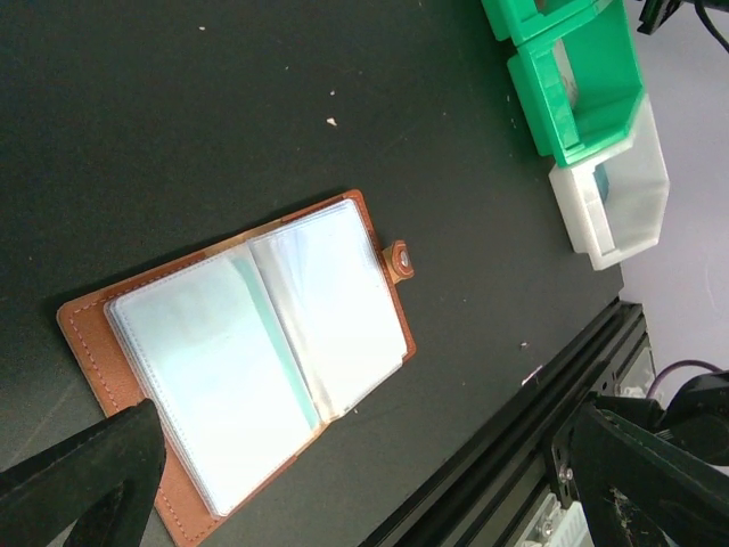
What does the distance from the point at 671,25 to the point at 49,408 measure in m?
0.757

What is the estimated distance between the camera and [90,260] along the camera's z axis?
16.0 centimetres

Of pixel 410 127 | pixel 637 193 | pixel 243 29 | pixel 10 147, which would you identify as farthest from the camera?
pixel 637 193

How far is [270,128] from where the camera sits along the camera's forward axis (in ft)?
0.728

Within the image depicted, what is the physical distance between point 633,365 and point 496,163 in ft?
1.286

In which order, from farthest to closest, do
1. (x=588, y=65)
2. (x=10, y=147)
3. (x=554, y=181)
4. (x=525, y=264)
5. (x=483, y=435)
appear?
(x=588, y=65)
(x=554, y=181)
(x=525, y=264)
(x=483, y=435)
(x=10, y=147)

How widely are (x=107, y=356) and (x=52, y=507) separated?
4.07 inches

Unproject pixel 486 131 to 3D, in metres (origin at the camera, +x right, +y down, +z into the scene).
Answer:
(0.104, -0.125, 0.383)

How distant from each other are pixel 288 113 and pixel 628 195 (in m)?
0.497

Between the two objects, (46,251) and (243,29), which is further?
(243,29)

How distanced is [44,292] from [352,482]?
0.551 feet

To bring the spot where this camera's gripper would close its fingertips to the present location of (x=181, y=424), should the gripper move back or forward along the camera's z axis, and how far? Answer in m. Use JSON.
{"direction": "forward", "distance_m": 0.071}

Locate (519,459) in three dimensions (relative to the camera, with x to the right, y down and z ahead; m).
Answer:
(0.124, 0.147, 0.358)

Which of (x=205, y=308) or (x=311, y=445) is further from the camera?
(x=311, y=445)

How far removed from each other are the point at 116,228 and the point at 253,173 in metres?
0.068

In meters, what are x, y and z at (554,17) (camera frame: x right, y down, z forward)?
(0.160, -0.220, 0.376)

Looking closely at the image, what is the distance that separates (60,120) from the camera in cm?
15.8

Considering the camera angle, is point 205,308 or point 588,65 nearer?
point 205,308

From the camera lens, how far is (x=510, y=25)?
37.7 cm

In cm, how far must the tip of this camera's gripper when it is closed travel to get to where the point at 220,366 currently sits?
10.2

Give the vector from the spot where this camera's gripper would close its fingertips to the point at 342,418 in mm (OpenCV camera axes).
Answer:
(-13, 41, 139)

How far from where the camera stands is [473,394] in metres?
0.324

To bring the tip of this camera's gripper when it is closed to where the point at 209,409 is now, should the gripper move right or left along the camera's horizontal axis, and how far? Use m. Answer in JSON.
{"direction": "left", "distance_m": 0.062}

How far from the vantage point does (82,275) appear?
15.7 centimetres

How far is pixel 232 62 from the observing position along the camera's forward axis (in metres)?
0.211

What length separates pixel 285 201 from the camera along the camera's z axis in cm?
22.4

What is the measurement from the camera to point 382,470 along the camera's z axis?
0.251m
